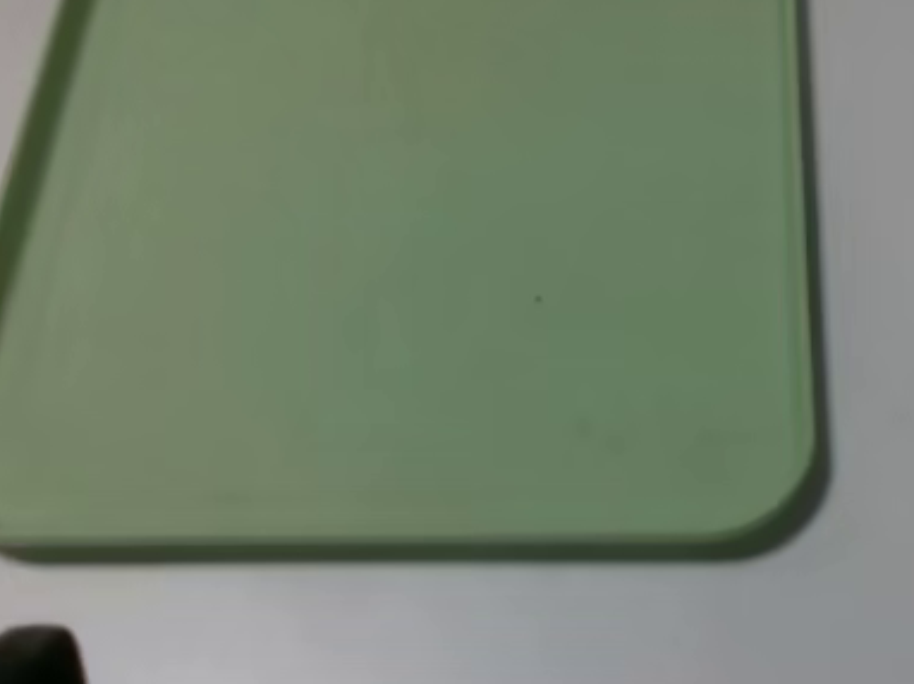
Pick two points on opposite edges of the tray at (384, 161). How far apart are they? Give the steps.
Actual size ≈ 25.8 cm
Opposite edges: (15, 168), (805, 168)
Size in the image = 805 − 15 = 790 px
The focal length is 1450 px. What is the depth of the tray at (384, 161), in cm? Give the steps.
Depth = focal length × actual size / size in the image = 1450 × 25.8 / 790 = 47.4 cm
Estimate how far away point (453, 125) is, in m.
0.486
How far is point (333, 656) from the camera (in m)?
0.394
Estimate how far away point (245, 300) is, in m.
0.453
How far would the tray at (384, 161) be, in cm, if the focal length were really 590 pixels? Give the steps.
Depth = focal length × actual size / size in the image = 590 × 25.8 / 790 = 19.3 cm
